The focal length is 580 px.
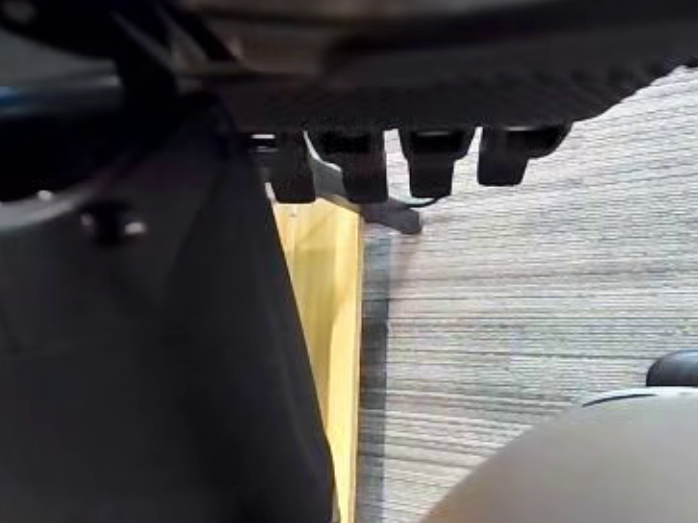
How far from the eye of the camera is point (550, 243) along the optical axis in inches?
22.72

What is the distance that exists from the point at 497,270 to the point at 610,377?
153mm

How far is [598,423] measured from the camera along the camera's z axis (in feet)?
0.279

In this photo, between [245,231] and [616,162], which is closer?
[245,231]

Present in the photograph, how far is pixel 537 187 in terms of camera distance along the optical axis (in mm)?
591

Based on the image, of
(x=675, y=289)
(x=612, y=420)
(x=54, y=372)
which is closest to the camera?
(x=54, y=372)

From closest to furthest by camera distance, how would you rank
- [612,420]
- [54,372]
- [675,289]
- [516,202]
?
1. [54,372]
2. [612,420]
3. [675,289]
4. [516,202]

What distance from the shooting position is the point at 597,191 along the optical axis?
559 millimetres

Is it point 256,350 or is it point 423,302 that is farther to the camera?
point 423,302

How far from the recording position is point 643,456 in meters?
0.074

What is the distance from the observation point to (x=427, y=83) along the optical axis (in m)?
0.059

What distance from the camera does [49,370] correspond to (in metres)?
0.046

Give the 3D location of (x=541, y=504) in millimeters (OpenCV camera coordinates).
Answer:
(24, 30, 69)

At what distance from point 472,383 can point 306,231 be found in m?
0.236

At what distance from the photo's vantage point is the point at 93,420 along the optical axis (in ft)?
0.157

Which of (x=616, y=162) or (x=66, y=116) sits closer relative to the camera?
(x=66, y=116)

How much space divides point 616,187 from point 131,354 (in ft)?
1.897

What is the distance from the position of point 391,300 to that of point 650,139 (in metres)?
0.313

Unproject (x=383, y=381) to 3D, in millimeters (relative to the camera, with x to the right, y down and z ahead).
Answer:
(40, 140, 659)

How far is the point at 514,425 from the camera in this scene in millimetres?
573

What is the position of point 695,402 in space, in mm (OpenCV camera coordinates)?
(55, 23, 89)

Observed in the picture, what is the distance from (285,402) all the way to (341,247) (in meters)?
0.530

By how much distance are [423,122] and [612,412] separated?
2.18 inches
